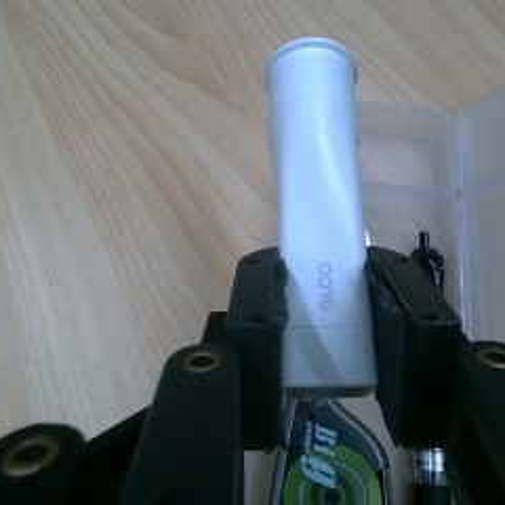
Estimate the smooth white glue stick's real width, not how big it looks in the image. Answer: 1.5 cm
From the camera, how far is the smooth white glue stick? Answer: 9.7 cm
